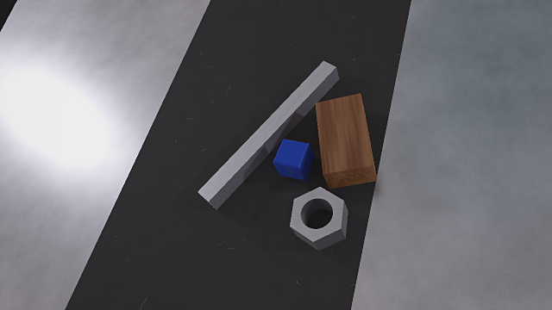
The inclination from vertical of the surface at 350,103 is 90°.
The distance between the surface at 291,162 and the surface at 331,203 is 5 cm.
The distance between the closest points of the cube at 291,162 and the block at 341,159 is 1 cm.
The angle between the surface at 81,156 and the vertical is 90°.
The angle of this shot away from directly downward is 36°.
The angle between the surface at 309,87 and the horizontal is 1°.
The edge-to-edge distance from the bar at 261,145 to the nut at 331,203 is 6 cm.
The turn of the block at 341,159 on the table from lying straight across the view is 88°.
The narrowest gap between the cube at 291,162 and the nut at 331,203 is 2 cm.
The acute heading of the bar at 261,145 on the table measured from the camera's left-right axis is 46°.
